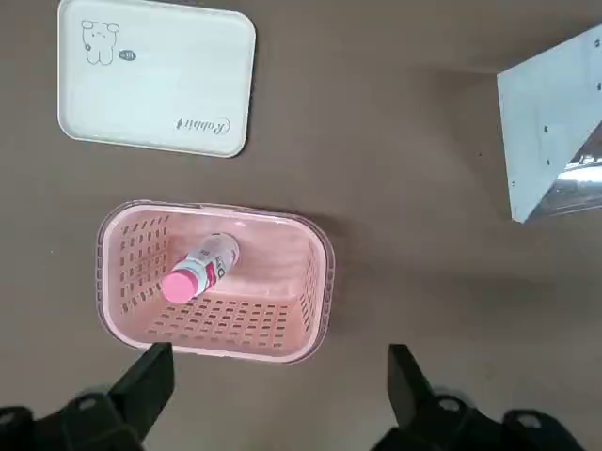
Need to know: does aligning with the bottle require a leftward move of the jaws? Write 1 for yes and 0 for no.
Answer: 1
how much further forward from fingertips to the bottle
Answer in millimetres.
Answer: 317 mm.
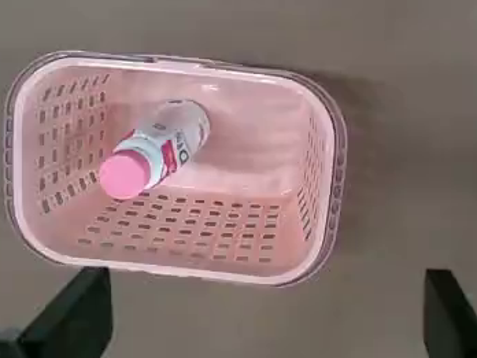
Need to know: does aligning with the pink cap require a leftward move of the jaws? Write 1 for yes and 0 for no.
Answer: 1
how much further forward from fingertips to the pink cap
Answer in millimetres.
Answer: 271 mm.
